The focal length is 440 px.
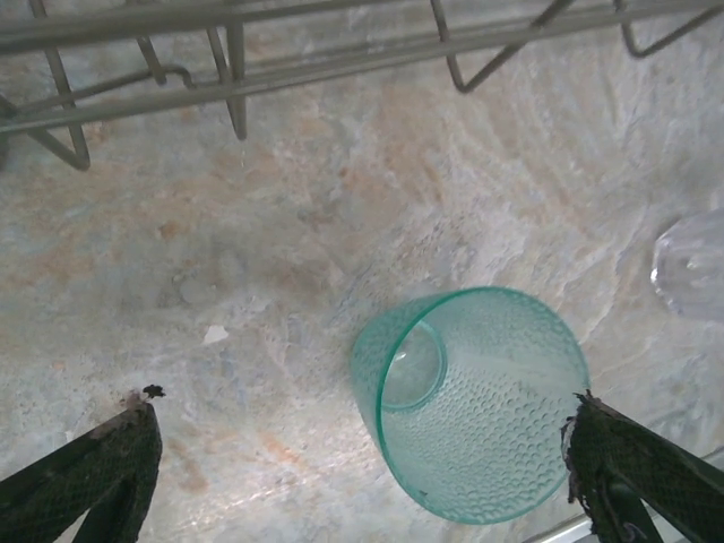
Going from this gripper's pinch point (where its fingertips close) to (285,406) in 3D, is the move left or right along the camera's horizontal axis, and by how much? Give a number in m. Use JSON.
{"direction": "left", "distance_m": 0.039}

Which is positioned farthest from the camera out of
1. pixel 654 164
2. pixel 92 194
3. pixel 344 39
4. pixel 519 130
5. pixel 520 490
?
pixel 654 164

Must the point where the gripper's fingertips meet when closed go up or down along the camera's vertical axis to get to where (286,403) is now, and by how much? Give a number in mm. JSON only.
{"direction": "down", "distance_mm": 32}

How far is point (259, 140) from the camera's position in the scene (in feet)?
0.741

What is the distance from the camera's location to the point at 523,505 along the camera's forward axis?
0.150m

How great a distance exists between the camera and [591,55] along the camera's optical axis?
0.901 feet

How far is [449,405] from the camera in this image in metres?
0.226

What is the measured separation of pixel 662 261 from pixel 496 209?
120mm

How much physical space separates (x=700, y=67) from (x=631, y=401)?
8.91 inches

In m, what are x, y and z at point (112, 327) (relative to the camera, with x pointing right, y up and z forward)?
(-0.116, -0.025, 0.206)

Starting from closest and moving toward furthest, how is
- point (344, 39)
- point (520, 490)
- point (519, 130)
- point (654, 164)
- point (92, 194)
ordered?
1. point (520, 490)
2. point (92, 194)
3. point (344, 39)
4. point (519, 130)
5. point (654, 164)

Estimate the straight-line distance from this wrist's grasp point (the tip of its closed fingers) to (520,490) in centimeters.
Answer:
9.9

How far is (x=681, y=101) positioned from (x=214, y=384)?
1.106 feet

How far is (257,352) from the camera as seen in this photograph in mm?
221

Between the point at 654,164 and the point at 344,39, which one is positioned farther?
the point at 654,164

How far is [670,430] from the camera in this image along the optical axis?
0.275m

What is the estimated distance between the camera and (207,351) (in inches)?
8.49

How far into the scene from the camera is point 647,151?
28.1cm

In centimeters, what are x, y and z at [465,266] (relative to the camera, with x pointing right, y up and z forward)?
(5.9, 0.4, 24.9)

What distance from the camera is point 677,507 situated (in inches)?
2.55

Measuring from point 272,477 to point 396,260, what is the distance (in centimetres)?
12.7

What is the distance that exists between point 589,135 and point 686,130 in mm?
76

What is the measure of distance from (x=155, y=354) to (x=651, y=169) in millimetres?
310

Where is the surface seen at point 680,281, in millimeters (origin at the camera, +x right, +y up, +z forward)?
(205, -5, 282)

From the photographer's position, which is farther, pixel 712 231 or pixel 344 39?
pixel 712 231

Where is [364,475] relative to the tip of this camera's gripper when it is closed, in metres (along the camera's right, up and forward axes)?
(0.001, -0.072, 0.135)

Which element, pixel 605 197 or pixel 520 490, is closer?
pixel 520 490
